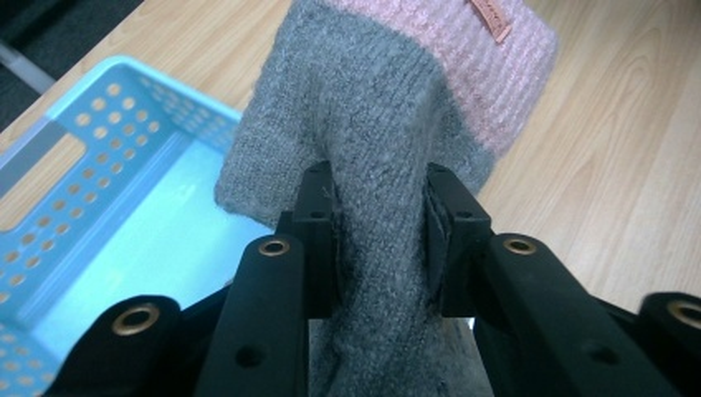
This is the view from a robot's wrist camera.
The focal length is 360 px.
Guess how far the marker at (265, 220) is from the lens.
no marker in this image
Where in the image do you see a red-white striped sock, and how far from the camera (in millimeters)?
not in frame
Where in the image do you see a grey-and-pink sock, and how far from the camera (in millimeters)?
(389, 124), 95 millimeters
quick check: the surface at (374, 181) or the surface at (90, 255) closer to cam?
the surface at (374, 181)
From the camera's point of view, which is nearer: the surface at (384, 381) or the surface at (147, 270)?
the surface at (384, 381)
